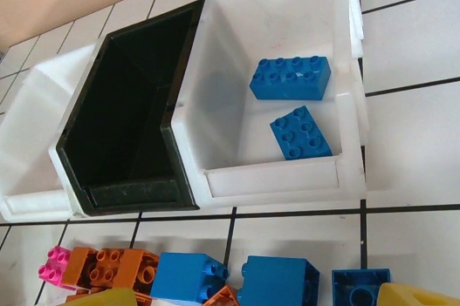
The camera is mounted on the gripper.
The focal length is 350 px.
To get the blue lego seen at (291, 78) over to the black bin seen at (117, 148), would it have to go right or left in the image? left
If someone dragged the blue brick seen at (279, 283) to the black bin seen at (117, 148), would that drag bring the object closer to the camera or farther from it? farther
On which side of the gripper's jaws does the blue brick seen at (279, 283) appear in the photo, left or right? right
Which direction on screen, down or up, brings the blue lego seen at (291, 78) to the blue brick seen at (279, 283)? down
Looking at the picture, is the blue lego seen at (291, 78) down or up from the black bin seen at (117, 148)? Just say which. up
